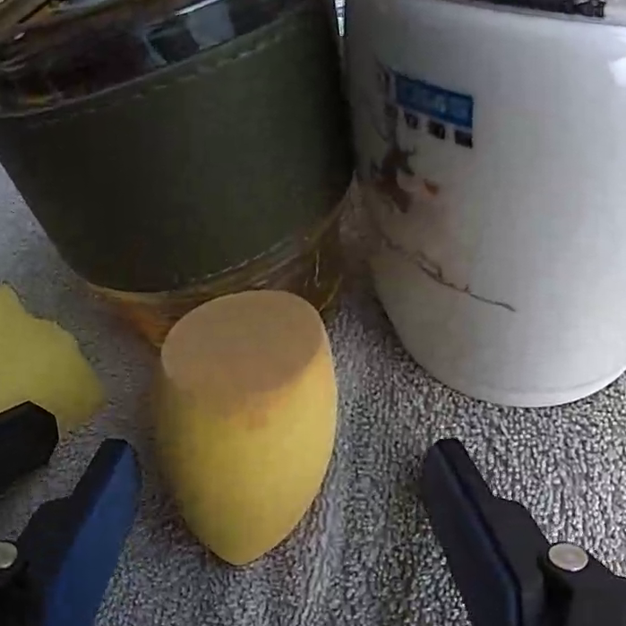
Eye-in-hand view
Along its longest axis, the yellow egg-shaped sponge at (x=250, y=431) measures 2.3 inches.
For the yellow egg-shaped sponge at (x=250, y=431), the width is 1.4 inches.
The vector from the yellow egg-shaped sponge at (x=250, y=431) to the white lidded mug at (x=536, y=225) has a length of 2.4 inches.
